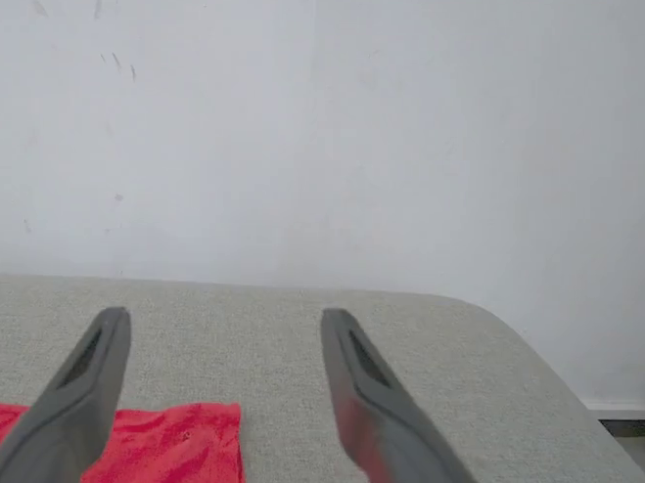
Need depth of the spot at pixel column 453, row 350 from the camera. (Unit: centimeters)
46.0 cm
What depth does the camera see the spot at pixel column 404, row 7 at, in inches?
21.3 in
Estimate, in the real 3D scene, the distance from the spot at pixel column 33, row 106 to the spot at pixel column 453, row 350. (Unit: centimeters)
51.7 cm
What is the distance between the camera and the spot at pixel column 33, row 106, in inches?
20.2 in
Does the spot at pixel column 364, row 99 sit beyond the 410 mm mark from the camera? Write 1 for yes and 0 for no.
1
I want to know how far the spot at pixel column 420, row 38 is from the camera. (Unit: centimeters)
56.0 cm
